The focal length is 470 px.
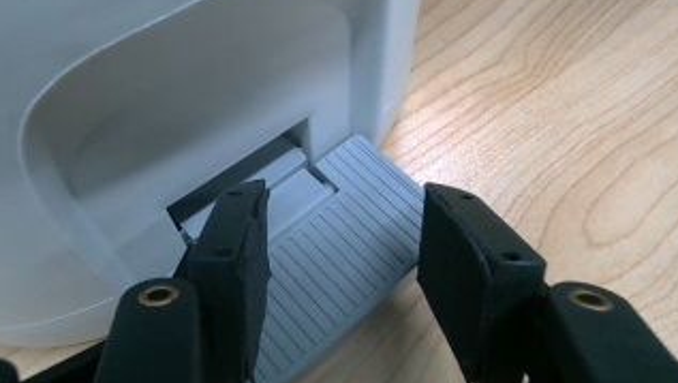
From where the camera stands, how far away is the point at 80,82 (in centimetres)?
5.9

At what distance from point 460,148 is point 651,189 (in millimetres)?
53

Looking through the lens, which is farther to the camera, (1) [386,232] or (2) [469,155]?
(2) [469,155]

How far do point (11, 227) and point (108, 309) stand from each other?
0.098ft

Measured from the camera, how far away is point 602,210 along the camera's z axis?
134 millimetres

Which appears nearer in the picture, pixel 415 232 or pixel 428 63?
pixel 415 232

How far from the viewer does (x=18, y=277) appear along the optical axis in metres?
0.077

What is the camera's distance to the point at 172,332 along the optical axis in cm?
5.8

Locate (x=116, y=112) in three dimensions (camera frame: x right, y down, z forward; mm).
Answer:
(-35, -12, 70)

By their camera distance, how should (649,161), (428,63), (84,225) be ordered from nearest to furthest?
(84,225) < (649,161) < (428,63)

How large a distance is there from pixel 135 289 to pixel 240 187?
0.034 m

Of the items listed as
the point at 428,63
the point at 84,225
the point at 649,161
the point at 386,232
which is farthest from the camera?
the point at 428,63

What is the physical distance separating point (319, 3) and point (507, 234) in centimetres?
5.3

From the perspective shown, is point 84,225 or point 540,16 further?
point 540,16

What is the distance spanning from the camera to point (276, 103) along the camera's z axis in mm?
105

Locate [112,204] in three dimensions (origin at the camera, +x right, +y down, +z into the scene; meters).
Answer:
(-0.044, 0.002, 0.086)

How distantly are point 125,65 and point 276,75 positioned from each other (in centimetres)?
3.9

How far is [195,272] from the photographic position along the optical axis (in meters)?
0.069

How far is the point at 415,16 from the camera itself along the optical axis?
11.9cm

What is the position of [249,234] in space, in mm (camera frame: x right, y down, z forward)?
(-15, 7, 78)

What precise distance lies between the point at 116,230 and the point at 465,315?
6.8 centimetres

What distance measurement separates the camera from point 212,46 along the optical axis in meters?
0.073

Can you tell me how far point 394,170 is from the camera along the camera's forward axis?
113mm
